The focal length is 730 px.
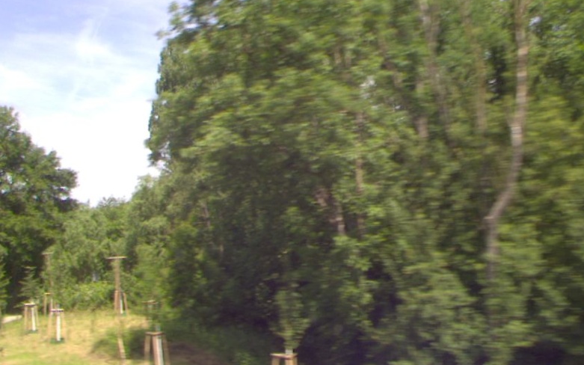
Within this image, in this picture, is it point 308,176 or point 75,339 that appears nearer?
point 308,176

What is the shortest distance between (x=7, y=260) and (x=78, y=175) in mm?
9411

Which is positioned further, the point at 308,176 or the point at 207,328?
the point at 207,328

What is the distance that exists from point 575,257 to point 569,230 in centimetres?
257

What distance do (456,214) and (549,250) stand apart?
10.1ft

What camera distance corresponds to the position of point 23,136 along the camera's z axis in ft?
210

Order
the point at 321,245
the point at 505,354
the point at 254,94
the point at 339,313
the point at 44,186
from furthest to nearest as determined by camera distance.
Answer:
1. the point at 44,186
2. the point at 321,245
3. the point at 339,313
4. the point at 254,94
5. the point at 505,354

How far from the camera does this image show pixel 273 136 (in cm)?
2212

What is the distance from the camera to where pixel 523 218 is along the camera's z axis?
72.5 ft

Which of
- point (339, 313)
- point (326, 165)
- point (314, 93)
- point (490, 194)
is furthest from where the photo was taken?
point (339, 313)

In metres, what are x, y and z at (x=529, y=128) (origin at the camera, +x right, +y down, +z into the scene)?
(6.65, -1.43, 20.82)

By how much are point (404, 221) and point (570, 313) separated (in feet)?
17.1

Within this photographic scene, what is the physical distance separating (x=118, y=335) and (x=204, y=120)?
1263cm

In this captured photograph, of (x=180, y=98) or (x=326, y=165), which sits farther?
(x=180, y=98)

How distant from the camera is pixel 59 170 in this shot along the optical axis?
216 ft

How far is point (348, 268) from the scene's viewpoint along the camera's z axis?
97.5 ft

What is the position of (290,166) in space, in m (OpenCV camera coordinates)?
(-0.06, -0.53, 26.25)

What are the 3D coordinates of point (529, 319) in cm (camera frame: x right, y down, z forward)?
(670, 371, 2047)

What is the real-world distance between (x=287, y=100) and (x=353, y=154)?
24.4ft

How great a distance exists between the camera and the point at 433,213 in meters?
20.9

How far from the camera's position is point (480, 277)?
21298mm

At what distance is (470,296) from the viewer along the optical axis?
21697mm

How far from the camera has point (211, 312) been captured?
3527 centimetres
